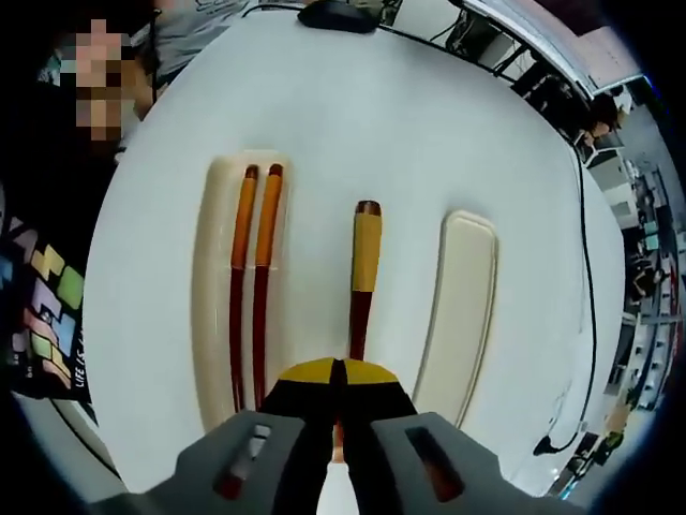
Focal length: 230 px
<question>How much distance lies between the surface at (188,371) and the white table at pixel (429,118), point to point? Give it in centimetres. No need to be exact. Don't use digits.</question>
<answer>Twenty-seven centimetres</answer>
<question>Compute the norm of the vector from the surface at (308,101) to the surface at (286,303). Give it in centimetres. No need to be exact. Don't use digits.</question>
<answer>Fifteen centimetres</answer>
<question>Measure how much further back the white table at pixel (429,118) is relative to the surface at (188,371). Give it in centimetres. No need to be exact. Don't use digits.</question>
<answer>Five centimetres</answer>
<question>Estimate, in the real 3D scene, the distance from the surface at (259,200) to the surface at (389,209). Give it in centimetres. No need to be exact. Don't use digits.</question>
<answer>Eight centimetres</answer>
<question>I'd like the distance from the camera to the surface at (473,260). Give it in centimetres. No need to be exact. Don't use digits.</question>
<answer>Fifteen centimetres</answer>
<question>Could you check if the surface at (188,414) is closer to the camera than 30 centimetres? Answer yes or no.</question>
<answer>Yes</answer>
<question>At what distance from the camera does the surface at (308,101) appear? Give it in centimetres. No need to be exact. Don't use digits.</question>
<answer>Fifteen centimetres</answer>
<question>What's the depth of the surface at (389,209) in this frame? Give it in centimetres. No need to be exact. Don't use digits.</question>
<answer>Fourteen centimetres</answer>
